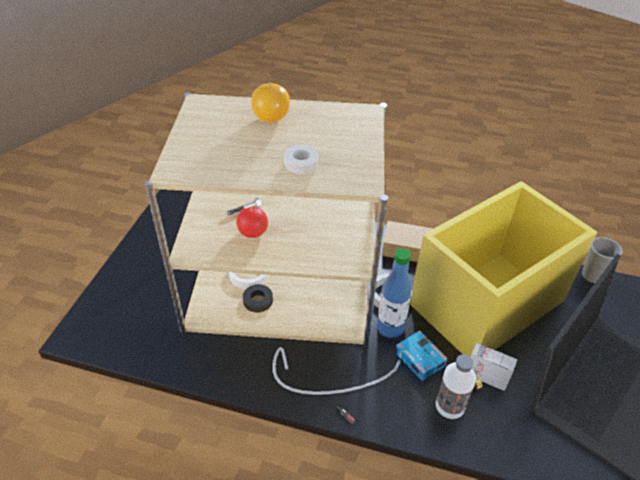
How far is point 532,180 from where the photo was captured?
280.4cm

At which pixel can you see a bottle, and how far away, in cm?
[456,387], 108.1 cm

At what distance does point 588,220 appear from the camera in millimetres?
2610

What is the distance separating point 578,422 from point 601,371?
0.14 meters

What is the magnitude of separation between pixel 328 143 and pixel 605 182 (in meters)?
2.17

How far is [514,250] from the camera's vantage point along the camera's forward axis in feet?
4.66

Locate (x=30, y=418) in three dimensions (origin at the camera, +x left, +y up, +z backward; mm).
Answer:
(921, -568, -1888)

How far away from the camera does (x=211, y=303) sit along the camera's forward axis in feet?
4.37

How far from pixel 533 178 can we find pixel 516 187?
1.61 meters

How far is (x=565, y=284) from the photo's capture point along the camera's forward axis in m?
1.30

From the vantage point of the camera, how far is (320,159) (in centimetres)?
105.5

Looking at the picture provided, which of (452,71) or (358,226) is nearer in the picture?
(358,226)

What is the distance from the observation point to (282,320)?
4.270 ft

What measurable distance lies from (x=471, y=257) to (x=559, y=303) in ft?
0.74

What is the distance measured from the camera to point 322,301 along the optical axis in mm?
1342

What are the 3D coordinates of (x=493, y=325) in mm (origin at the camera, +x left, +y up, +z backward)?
(-342, -169, -1170)

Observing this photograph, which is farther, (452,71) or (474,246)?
(452,71)
